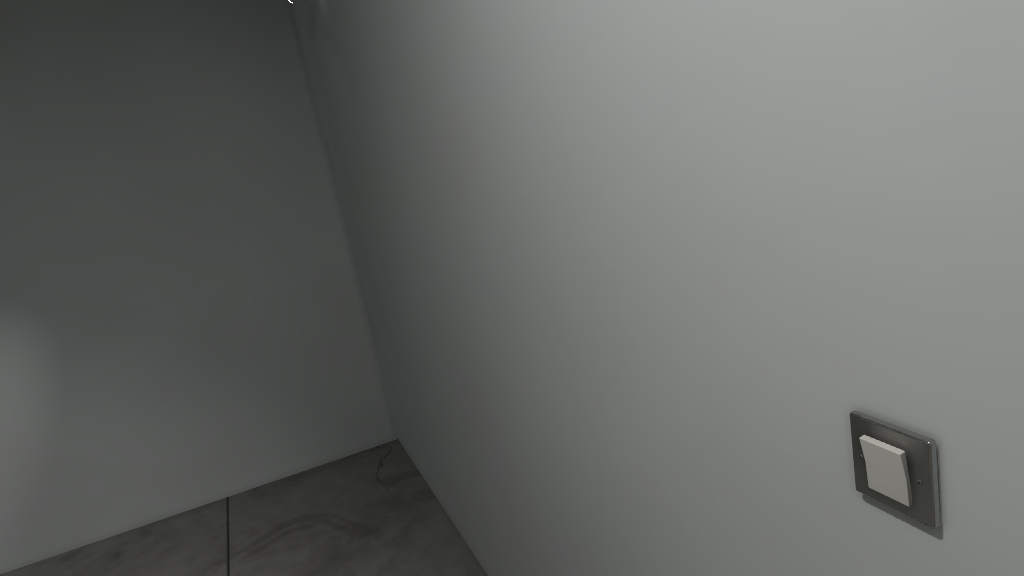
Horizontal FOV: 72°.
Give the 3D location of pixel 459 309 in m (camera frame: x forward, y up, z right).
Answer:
(1.947, -0.060, -0.145)

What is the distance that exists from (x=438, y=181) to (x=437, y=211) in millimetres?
109

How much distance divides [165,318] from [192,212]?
1.710ft

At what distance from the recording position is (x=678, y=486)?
1.049 metres

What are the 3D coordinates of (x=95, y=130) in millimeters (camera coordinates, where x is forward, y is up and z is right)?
(3126, 700, -1851)

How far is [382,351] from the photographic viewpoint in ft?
11.616

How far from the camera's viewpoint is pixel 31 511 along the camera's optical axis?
10.672ft

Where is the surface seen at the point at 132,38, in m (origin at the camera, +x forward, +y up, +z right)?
(3.128, 1.110, -1.688)

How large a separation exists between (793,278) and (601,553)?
901mm

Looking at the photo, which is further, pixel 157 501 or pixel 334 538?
pixel 157 501

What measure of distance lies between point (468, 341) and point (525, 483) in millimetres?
413

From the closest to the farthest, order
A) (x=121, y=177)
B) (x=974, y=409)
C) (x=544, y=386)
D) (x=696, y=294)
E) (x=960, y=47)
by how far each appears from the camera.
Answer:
(x=960, y=47) → (x=974, y=409) → (x=696, y=294) → (x=544, y=386) → (x=121, y=177)

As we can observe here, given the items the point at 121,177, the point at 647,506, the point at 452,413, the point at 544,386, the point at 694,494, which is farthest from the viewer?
the point at 121,177

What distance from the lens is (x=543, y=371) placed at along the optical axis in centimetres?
145.6

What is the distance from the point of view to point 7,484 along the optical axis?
3200mm

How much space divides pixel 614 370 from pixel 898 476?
546mm

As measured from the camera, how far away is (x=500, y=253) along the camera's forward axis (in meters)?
1.512

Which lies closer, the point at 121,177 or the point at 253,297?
the point at 121,177

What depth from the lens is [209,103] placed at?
3.281 meters

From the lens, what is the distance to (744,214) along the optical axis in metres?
0.755

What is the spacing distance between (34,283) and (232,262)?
0.824 meters

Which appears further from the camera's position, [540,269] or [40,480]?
[40,480]

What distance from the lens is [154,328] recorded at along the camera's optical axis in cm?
333.4
